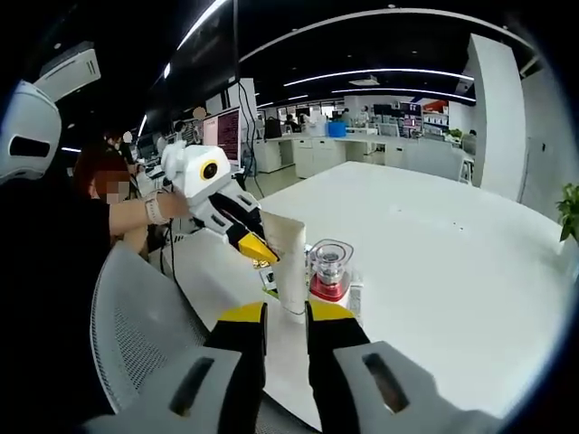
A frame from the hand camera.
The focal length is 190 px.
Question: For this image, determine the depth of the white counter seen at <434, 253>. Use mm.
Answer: 341 mm

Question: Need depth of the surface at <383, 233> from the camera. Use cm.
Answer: 44.5 cm

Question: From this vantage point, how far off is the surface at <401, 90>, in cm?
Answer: 386.7 cm

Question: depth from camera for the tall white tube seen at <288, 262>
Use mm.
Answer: 200 mm

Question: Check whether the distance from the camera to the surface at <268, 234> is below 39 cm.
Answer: Yes

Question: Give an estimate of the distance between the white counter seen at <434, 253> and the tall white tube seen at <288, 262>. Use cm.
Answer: 37.0 cm

